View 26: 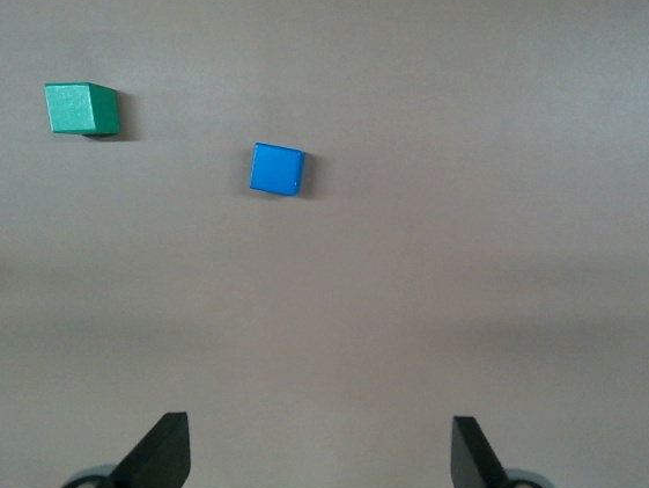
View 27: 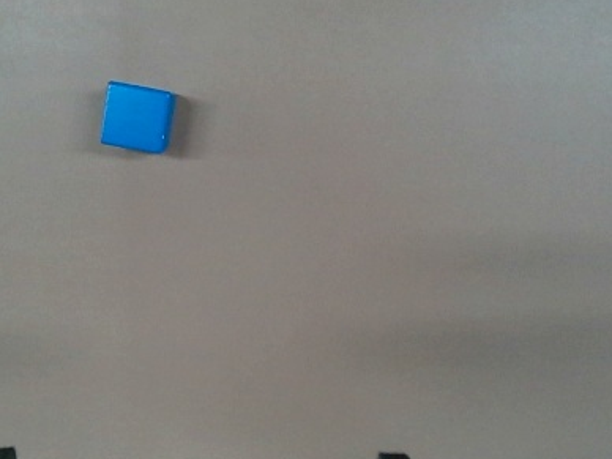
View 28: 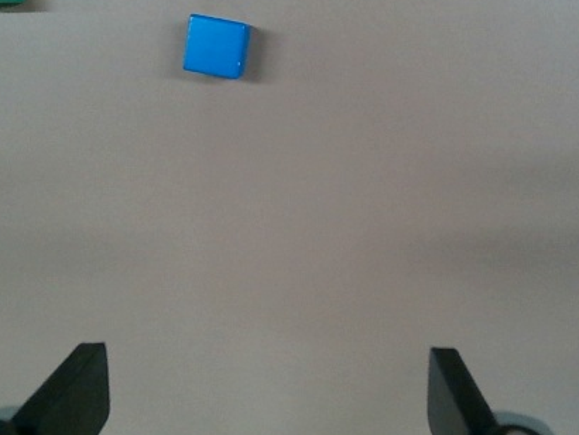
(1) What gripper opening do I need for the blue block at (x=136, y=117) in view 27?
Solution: roughly 56 mm
